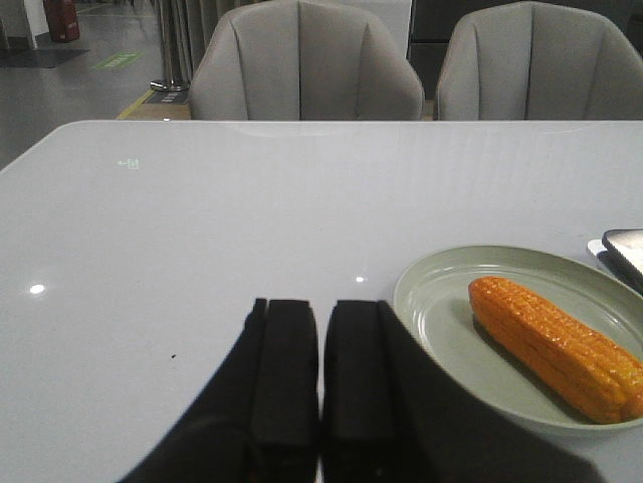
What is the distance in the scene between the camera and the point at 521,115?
1160 mm

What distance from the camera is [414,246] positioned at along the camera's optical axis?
49.8cm

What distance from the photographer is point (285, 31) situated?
3.553 feet

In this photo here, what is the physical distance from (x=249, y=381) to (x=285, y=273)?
372mm

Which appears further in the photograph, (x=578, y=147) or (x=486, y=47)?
(x=486, y=47)

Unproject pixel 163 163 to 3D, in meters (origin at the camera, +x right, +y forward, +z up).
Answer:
(-0.217, 0.674, 0.076)

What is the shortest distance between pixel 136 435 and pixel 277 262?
20.3 centimetres

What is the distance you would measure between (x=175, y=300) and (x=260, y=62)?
764 millimetres

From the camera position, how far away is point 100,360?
35.4 cm

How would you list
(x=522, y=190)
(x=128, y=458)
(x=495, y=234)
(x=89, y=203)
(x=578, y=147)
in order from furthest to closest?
(x=578, y=147), (x=522, y=190), (x=89, y=203), (x=495, y=234), (x=128, y=458)

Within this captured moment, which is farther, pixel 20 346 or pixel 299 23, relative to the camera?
pixel 299 23

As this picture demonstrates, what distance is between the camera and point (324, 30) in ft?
3.55

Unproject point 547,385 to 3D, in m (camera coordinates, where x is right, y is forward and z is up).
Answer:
(0.149, 0.329, -0.110)

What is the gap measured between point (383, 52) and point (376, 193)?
0.55m

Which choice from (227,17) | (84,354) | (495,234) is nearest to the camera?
(84,354)

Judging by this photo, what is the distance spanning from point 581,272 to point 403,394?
15.71 inches

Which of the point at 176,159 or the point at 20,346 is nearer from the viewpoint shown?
the point at 20,346

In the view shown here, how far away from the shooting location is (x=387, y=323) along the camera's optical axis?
102mm

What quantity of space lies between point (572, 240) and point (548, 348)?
235 millimetres

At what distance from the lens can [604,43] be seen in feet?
3.54

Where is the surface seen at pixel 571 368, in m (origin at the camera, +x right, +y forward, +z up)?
(0.152, 0.303, -0.091)

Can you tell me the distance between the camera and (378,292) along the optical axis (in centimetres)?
42.7

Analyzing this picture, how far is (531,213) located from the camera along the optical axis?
22.13 inches
